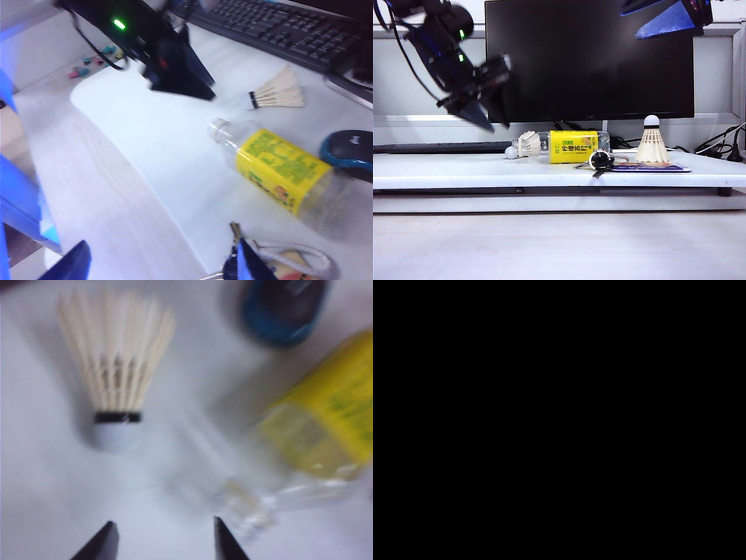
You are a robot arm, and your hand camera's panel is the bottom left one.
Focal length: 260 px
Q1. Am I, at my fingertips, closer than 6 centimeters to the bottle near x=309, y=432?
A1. nope

